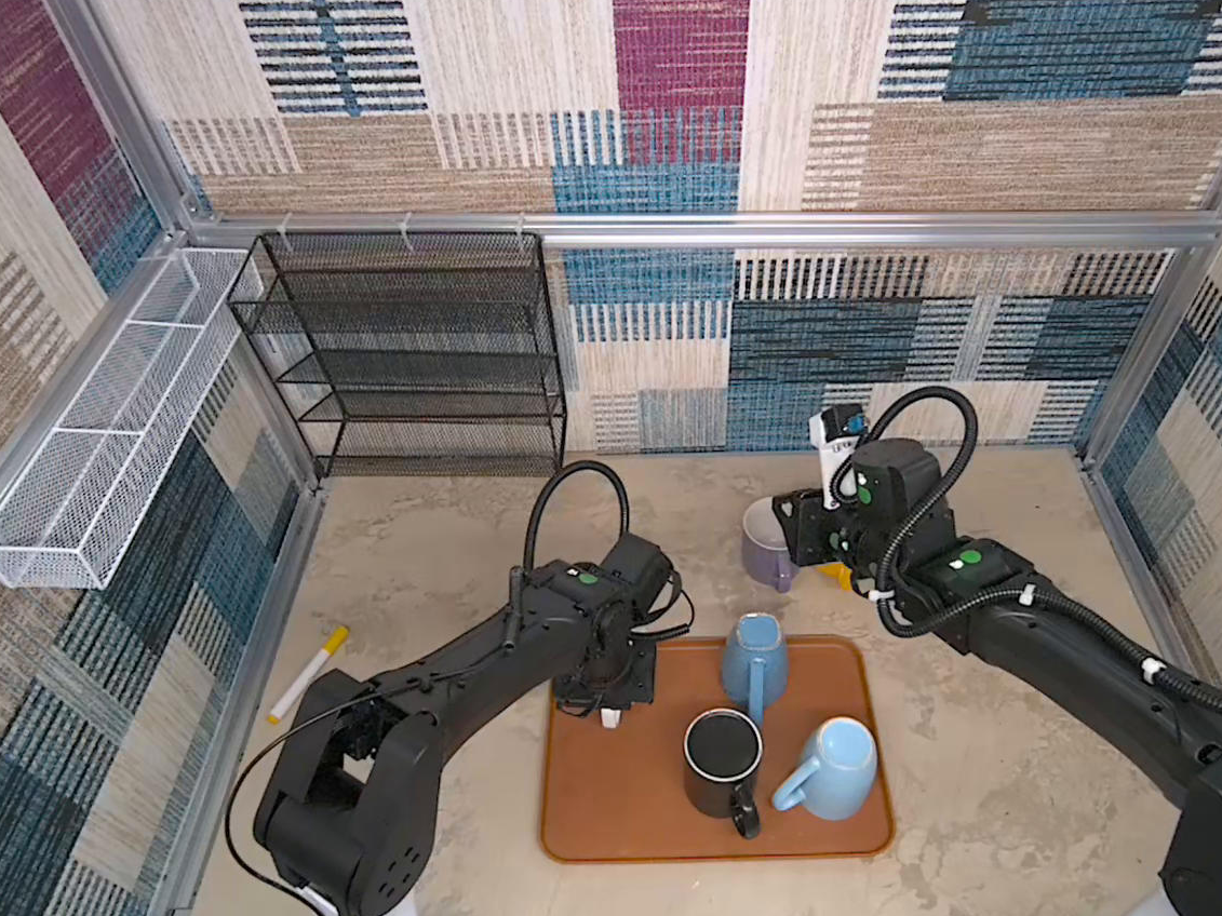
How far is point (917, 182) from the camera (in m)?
0.95
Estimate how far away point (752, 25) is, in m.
0.81
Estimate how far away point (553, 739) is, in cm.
94.3
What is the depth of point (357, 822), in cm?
47.7
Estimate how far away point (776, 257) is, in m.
1.03
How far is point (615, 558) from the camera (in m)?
0.75
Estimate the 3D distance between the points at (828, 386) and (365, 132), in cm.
67.1
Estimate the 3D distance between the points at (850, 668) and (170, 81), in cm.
97.7
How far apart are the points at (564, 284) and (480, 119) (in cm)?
22.5
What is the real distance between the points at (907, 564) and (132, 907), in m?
0.86
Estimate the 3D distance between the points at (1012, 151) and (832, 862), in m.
0.81
